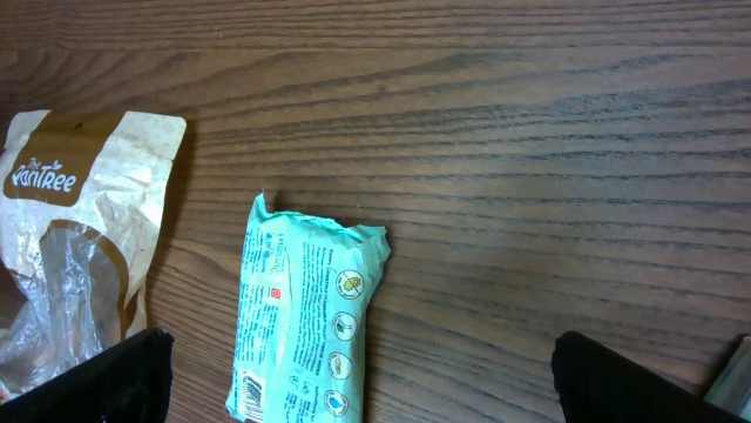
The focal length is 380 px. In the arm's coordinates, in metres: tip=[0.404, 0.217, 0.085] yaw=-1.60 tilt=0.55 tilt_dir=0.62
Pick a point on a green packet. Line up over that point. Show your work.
Green packet: at (311, 268)
Where the gripper would land: (439, 284)
Offset right in the image ≈ -0.054 m
Offset up in the image ≈ 0.007 m
Image right, in the arm's axes = (cos(yaw), sin(yaw)) = (cos(-1.60), sin(-1.60)) = (-0.029, -1.000)
Image up, in the arm's axes = (-sin(yaw), cos(yaw)) = (1.000, -0.029)
Move = offset right · image right + offset up · image up = -0.054 · (-0.029, -1.000) + 0.007 · (1.000, -0.029) = (0.009, 0.054) m
New position = tip + move = (0.404, 0.217) + (0.009, 0.054) = (0.413, 0.271) m
Distance to move = √(0.009² + 0.054²) = 0.055 m
Already lined up (within 0.02 m)? 0.055 ≥ 0.02, so no
